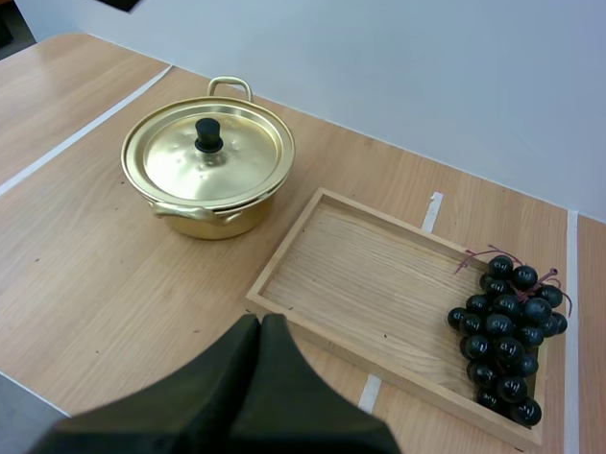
distance from camera to pixel (190, 146) - 37.4 cm
range to pixel (102, 255) - 37.8 cm
pixel (16, 15) depth - 204.5 cm
depth at pixel (174, 120) - 41.2 cm
viewer distance to pixel (31, 277) - 35.7 cm
closest to lens, pixel (50, 28) or pixel (370, 311) - pixel (370, 311)
pixel (102, 255) to pixel (174, 120) dist - 16.3 cm
pixel (50, 28) / pixel (370, 311) distance - 74.6 cm
